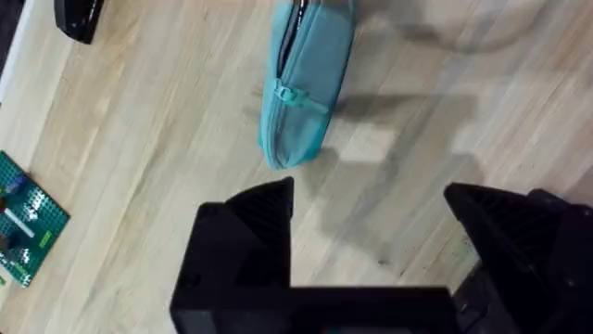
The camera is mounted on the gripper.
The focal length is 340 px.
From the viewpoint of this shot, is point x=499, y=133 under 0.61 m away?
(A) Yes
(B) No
A
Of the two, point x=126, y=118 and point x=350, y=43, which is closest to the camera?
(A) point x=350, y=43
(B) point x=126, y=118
A
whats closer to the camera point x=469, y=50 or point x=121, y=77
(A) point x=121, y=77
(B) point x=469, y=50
B
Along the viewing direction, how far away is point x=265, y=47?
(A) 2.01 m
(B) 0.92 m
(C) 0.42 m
C
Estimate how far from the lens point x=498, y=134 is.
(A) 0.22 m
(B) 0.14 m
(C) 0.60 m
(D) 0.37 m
D
